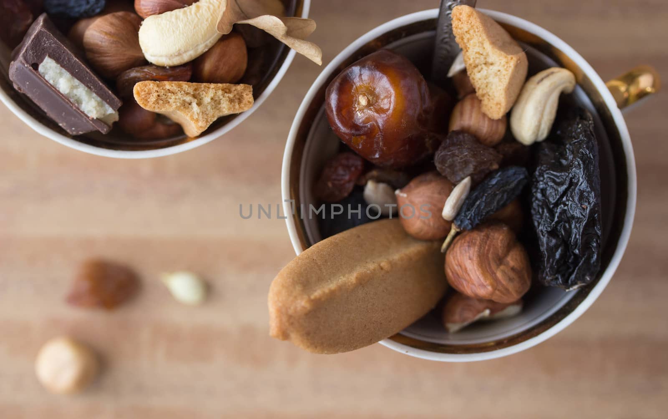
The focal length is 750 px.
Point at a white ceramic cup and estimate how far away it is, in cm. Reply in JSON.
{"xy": [549, 300], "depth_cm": 15.7}
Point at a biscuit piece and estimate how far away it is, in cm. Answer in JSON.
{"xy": [355, 288], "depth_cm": 14.3}
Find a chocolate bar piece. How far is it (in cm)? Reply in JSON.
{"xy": [61, 81], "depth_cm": 15.2}
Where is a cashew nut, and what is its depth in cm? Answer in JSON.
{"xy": [540, 104], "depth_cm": 15.0}
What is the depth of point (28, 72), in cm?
14.9
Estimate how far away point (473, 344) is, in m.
0.154
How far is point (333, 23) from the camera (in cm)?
18.1
